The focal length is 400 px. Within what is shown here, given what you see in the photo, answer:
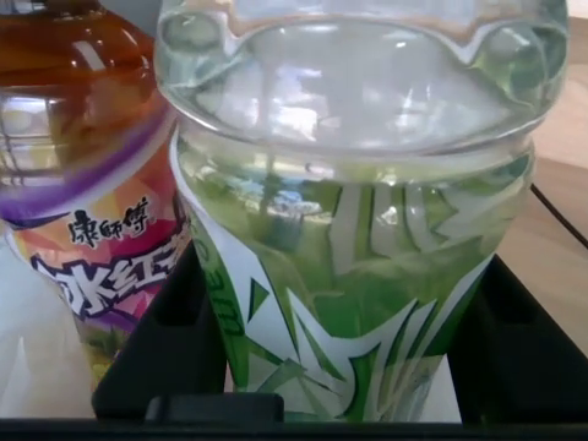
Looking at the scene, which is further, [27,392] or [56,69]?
[27,392]

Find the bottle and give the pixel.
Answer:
[359,245]

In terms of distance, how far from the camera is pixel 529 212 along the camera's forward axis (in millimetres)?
361

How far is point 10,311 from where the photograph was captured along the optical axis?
168 mm

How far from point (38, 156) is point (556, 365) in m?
0.120

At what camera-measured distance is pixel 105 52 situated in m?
0.102

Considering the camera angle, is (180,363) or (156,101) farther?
(156,101)

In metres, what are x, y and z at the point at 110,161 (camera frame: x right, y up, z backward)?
(-0.048, 0.015, -0.105)

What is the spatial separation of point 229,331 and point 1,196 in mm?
74

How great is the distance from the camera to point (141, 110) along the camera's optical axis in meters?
0.107

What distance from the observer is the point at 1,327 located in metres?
0.166

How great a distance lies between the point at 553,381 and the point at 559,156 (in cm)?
45.4

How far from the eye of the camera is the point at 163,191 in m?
0.124

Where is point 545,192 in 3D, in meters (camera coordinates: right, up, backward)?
(0.247, 0.027, -0.386)

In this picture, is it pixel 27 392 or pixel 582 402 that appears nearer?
pixel 582 402

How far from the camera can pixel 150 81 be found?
109mm

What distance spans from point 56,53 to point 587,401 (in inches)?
5.06

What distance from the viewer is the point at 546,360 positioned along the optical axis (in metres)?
0.069
